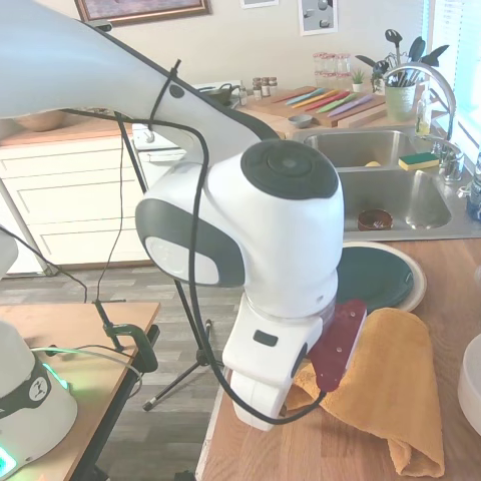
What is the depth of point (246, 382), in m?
0.343
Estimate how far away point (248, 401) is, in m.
0.346
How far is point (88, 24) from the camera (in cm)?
34.8
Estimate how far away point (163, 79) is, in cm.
36.4
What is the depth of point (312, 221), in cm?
26.4
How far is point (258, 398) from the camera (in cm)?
34.0
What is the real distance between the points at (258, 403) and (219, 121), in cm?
26.2
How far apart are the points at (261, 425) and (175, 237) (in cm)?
19.7
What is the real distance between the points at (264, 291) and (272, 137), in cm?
12.4
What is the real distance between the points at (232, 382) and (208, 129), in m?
0.236
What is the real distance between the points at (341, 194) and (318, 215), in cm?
2.7
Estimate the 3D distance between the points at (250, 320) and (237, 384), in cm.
5.8
